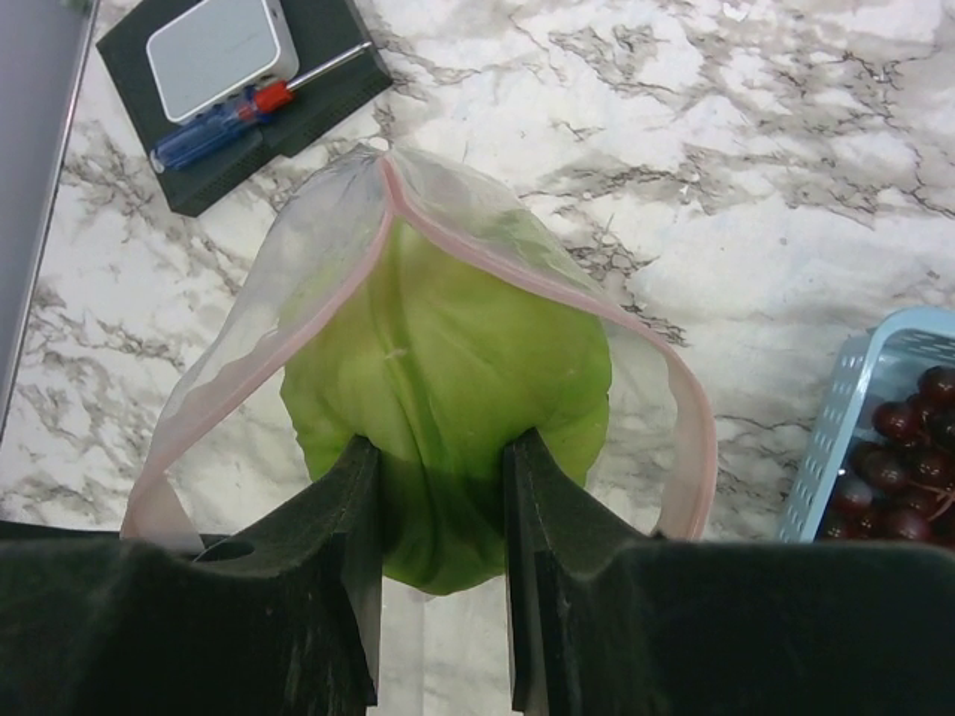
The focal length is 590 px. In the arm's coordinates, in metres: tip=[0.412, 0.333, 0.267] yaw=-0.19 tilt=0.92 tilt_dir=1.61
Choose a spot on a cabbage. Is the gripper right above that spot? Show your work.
Cabbage: pixel (442, 361)
Where the gripper would land: (459, 438)
Offset right in the image ≈ 0.007 m (measured in the arm's xy plane; from this camera angle, the point appears left of the landing spot)
Offset up in the image ≈ 0.019 m
Image right, in the arm's axes = (cos(yaw), sin(yaw)) = (cos(-0.19), sin(-0.19)) = (0.982, -0.189)
Image up, in the arm's axes = (-sin(yaw), cos(yaw)) = (0.189, 0.982)
Move = offset right × image right + offset up × image up = 0.007 × (0.982, -0.189) + 0.019 × (0.189, 0.982) = (0.010, 0.017) m
Target = tip + move = (0.412, 0.333) + (0.010, 0.017) = (0.422, 0.350) m
Distance to move = √(0.010² + 0.017²) = 0.01972 m
Lined up (within 0.02 m)? 0.01972 < 0.02, so yes
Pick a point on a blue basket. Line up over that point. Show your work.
Blue basket: pixel (873, 357)
Where the gripper would land: (459, 438)
Offset right in the image ≈ 0.140 m
Offset up in the image ≈ 0.021 m
Image right, in the arm's axes = (cos(yaw), sin(yaw)) = (cos(-0.19), sin(-0.19)) = (0.982, -0.189)
Image up, in the arm's axes = (-sin(yaw), cos(yaw)) = (0.189, 0.982)
Move = offset right × image right + offset up × image up = 0.140 × (0.982, -0.189) + 0.021 × (0.189, 0.982) = (0.141, -0.006) m
Target = tip + move = (0.412, 0.333) + (0.141, -0.006) = (0.553, 0.327) m
Distance to move = √(0.141² + (-0.006)²) = 0.141 m
Already lined up (within 0.02 m)? 0.141 ≥ 0.02, so no
